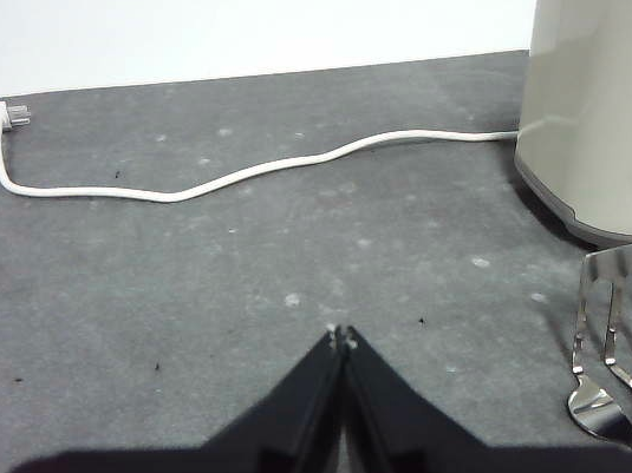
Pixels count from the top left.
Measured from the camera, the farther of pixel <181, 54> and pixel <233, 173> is pixel <181, 54>.
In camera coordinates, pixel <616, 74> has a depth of 0.28 metres.
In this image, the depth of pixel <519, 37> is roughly 0.75 metres.
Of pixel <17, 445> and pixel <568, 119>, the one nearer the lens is pixel <17, 445>.
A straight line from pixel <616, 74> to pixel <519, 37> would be 0.52 metres long.
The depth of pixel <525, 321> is 0.30 metres.
